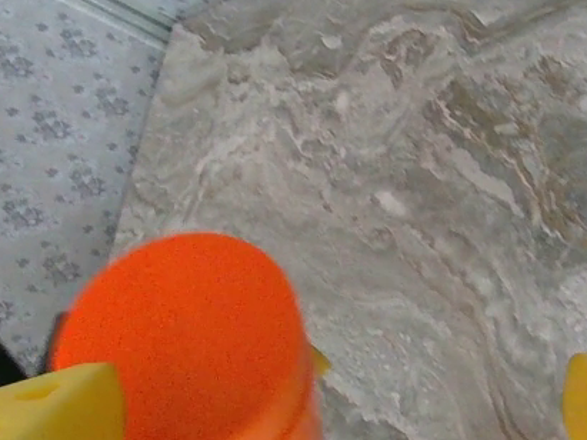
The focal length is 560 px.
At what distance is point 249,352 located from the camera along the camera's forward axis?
112 millimetres

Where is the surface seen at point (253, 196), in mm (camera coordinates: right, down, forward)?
(-36, -23, 522)

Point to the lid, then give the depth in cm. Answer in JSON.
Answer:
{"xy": [183, 367], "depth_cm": 11.2}

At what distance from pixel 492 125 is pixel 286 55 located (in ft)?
0.846

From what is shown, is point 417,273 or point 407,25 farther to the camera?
point 407,25

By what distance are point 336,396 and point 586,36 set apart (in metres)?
0.283

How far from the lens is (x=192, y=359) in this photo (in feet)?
0.369

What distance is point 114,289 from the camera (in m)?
0.124

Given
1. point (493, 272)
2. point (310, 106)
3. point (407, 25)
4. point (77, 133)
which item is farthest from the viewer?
point (77, 133)

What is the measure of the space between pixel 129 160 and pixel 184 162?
0.194 m

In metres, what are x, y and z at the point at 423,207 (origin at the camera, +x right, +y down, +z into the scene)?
(0.088, -0.008, 0.374)

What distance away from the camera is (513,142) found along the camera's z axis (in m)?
0.332

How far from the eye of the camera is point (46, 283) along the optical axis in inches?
28.93

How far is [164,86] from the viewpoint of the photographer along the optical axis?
73.1cm

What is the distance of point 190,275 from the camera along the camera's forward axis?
124 mm

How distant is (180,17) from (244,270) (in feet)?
2.362

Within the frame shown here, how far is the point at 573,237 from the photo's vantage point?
11.53 inches

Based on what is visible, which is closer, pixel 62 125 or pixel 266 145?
pixel 266 145
